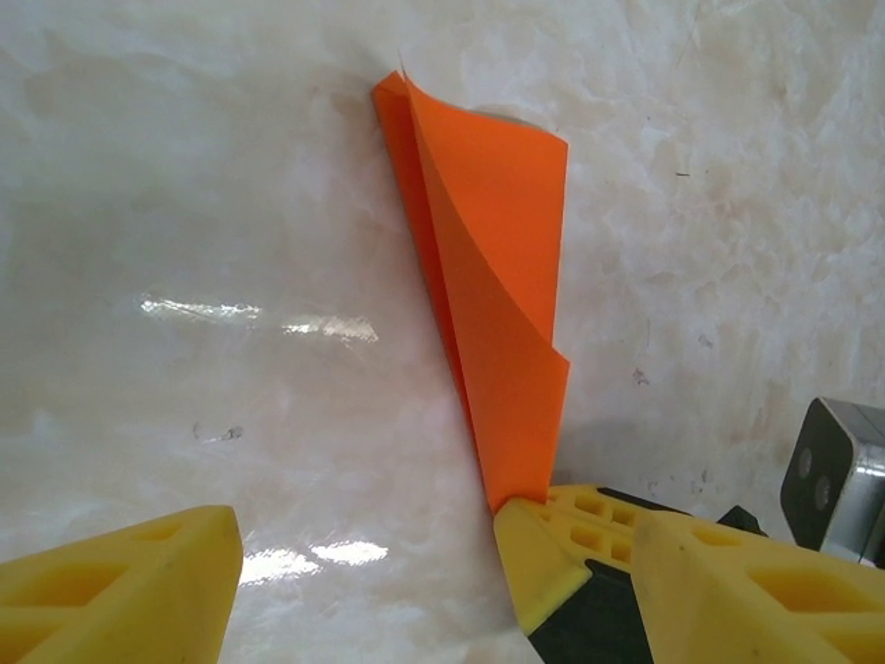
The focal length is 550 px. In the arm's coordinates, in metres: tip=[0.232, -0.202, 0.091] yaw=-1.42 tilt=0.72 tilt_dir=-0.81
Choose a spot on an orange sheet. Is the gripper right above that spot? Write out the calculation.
Orange sheet: pixel (480, 179)
Going straight down, the gripper lands at: (277, 438)
Error right in the picture ≈ 0.069 m
Error up in the picture ≈ 0.082 m
Picture right, in the arm's axes = (cos(yaw), sin(yaw)) = (cos(-1.42), sin(-1.42)) = (0.150, -0.989)
Picture up, in the arm's axes = (-sin(yaw), cos(yaw)) = (0.989, 0.150)
Move = error right * picture right + error up * picture up = 0.069 * (0.150, -0.989) + 0.082 * (0.989, 0.150) = (0.091, -0.056) m
Target = tip + move = (0.232, -0.202) + (0.091, -0.056) = (0.323, -0.258) m
Length of the move = sqrt(0.091^2 + (-0.056)^2) = 0.107 m
Lined up (within 0.02 m)? 0.107 >= 0.02, so no
